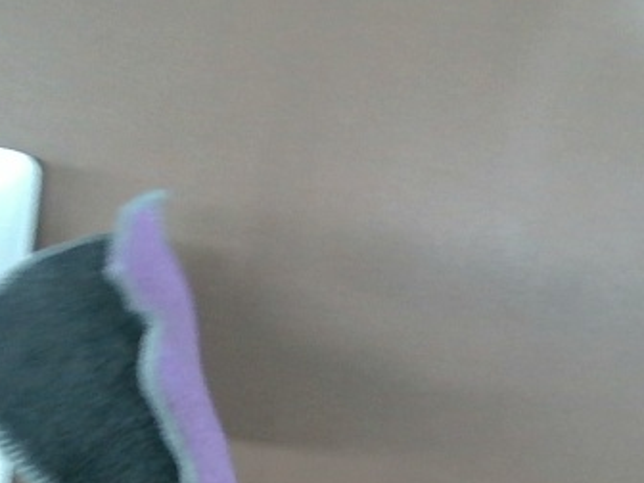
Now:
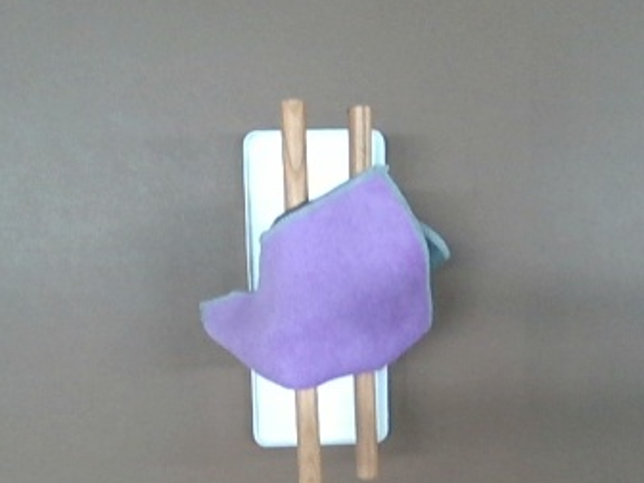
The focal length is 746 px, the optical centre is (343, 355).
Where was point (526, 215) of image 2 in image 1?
[233, 307]
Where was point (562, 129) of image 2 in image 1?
[298, 201]
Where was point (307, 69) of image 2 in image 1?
out of view
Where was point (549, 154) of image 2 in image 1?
[276, 230]
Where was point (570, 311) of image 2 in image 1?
[275, 439]
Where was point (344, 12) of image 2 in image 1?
out of view
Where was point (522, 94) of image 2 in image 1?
[250, 144]
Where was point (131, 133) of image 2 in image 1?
out of view
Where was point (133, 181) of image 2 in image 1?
out of view
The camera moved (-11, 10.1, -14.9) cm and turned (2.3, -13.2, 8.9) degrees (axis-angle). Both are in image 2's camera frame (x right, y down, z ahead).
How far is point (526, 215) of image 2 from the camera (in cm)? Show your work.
Match in image 1: (233, 307)
Lens distortion: small
Without the rotation = (233, 307) rotated by (-2.3, 13.2, -8.9) degrees = (401, 341)
Shift in y = 341 - 215 = 126 px
Pixels from centre = 341 - 355 = -14 px
Depth = (focal length * move down - pixels from centre * move ahead) / shift = (746 * 10.1 - (-14) * (-14.9)) / 126 = (7534.6 - 208.6) / 126 = 7326 / 126 = 58.1 cm
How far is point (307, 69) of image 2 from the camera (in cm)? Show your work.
Match in image 1: out of view, so can't triangulate
Depth by eye ~ 55.5 cm
